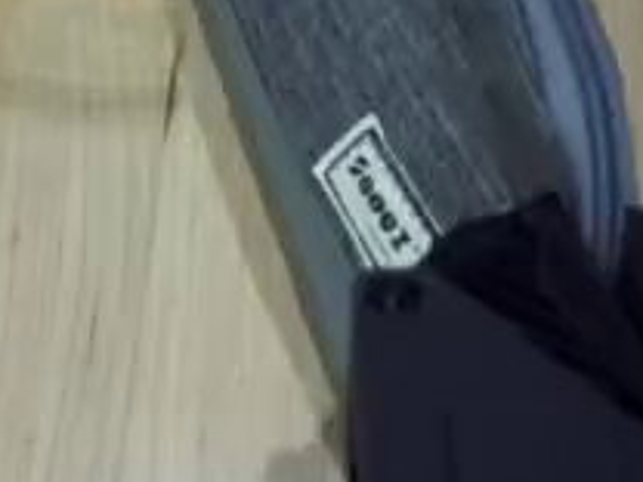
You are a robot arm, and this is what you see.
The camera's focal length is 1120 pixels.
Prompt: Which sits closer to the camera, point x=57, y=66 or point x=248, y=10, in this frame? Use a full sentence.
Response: For point x=57, y=66 versus point x=248, y=10, closer to the camera is point x=248, y=10.

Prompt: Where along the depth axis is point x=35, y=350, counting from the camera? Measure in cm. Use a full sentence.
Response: From the look of it, point x=35, y=350 is 26.8cm from the camera.

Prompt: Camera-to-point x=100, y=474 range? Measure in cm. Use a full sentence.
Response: The range from the camera to point x=100, y=474 is 25.7cm.

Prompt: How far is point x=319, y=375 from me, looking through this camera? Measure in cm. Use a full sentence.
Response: The range from the camera to point x=319, y=375 is 27.0cm.

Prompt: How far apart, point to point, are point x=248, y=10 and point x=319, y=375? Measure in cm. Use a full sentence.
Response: Going straight from point x=248, y=10 to point x=319, y=375 covers 8.9cm.

